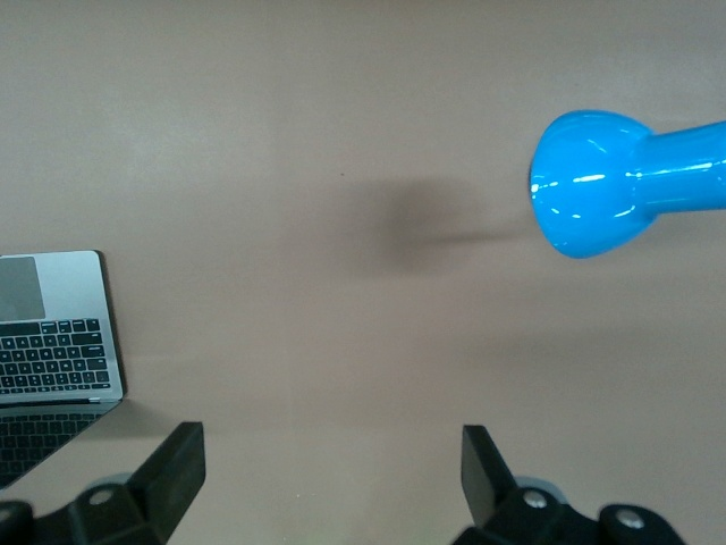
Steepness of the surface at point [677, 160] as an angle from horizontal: 58 deg
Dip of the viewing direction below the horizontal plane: 80 deg
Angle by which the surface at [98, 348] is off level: 1 deg
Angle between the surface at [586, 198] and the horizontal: 40 deg
